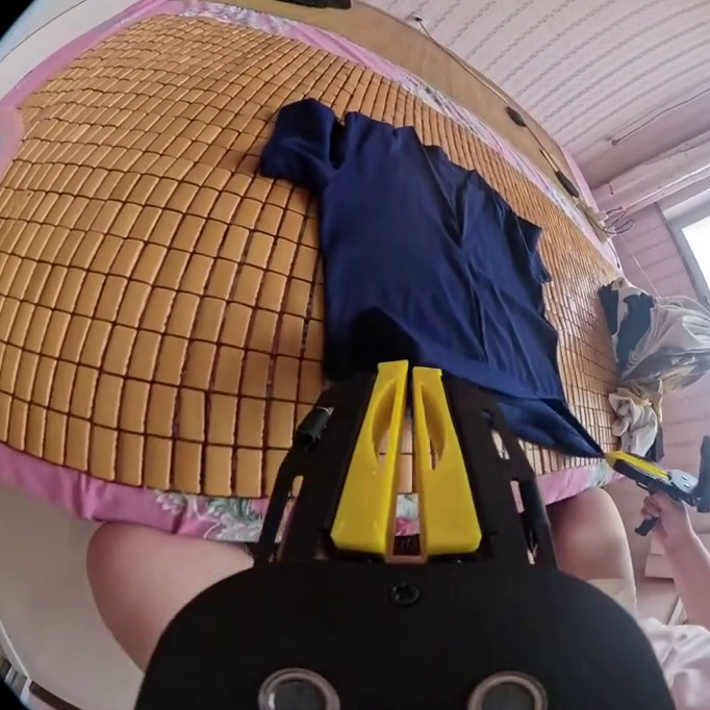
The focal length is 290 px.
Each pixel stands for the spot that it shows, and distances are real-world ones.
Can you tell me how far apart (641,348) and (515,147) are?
0.684m

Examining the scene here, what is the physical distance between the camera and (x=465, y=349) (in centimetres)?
30.6

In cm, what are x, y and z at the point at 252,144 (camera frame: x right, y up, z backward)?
(-12.0, 22.2, -26.2)

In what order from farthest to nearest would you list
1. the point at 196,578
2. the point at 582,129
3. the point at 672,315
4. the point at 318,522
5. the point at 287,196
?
the point at 582,129 → the point at 672,315 → the point at 287,196 → the point at 196,578 → the point at 318,522

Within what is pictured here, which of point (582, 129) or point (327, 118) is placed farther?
point (582, 129)

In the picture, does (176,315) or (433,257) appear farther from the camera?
(433,257)

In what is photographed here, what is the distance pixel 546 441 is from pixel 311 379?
31.0cm

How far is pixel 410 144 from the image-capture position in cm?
38.0

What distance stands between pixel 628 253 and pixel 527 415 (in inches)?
68.33

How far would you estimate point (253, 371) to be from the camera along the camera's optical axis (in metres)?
0.206

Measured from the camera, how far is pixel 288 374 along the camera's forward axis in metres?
0.216

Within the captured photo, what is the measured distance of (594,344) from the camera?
495 mm

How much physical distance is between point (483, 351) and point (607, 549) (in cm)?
35.7

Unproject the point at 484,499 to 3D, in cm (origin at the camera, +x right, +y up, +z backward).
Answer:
(3.1, -3.6, -6.3)

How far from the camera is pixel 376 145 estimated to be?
0.335 m

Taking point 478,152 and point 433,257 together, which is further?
point 478,152

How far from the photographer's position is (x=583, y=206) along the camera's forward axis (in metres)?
0.811

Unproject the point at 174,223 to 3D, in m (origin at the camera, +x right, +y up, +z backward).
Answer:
(-0.153, 0.106, -0.207)

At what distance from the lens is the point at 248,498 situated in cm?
18.1

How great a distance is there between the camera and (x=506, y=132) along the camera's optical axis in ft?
2.205

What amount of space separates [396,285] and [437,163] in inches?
10.91

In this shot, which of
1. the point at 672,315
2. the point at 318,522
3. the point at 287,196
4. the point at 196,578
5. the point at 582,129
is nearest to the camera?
the point at 318,522

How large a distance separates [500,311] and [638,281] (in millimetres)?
1599
